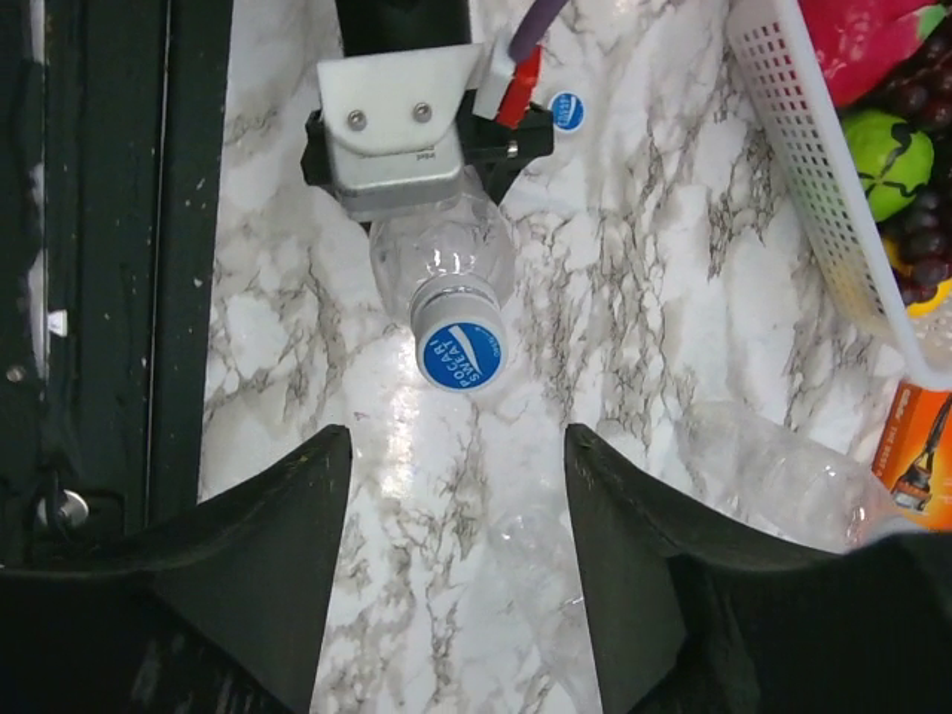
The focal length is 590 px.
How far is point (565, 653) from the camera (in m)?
0.534
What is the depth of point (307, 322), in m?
0.412
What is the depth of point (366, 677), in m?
0.490
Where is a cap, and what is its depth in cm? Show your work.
Location: (457, 326)
Endpoints: (448, 275), (469, 391)
Size in the image = √((469 − 448)² + (391 − 275)²) = 118 px
Real size ≈ 3.9 cm
Depth = focal length × real size / size in the image = 590 × 3.9 / 118 = 19.5 cm
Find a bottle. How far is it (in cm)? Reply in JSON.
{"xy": [444, 259], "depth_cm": 20.5}
